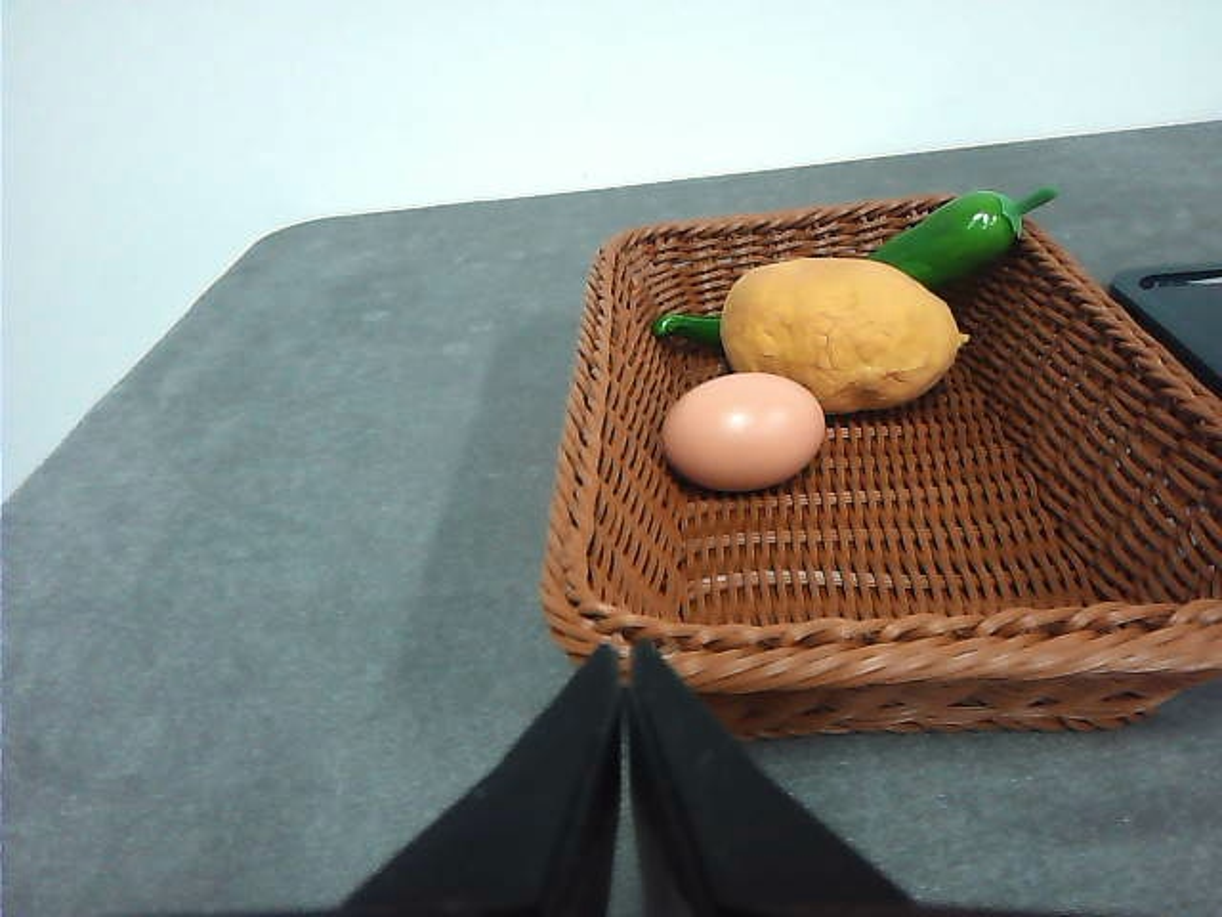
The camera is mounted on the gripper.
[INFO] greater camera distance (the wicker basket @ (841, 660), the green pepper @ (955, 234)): the green pepper
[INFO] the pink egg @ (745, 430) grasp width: 5.9 centimetres
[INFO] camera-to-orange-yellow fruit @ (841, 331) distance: 32.8 centimetres
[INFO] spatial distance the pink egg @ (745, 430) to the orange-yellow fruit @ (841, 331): 6.0 centimetres
